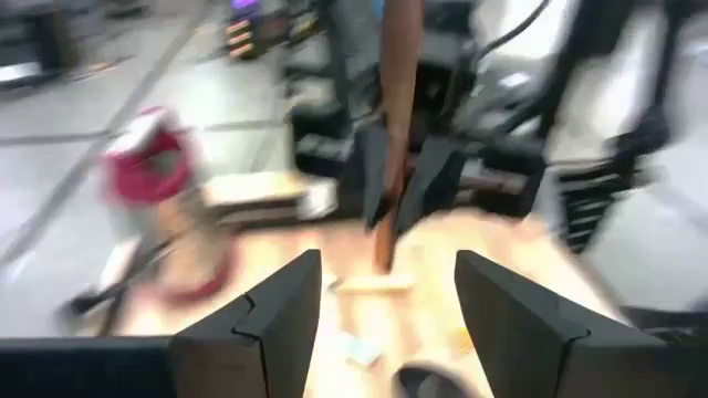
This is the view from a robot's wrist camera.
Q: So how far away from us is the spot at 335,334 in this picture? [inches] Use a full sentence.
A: Along the camera's viewing axis, the spot at 335,334 is 19.7 in out.
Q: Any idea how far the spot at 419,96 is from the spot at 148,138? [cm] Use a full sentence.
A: Going straight from the spot at 419,96 to the spot at 148,138 covers 33.2 cm.
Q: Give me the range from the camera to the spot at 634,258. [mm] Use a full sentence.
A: From the viewpoint of this photo, the spot at 634,258 is 1732 mm away.
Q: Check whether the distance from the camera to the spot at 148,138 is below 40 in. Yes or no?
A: yes
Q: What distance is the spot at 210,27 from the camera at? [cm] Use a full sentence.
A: The spot at 210,27 sits 424.1 cm from the camera.
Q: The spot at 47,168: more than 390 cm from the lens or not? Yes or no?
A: no
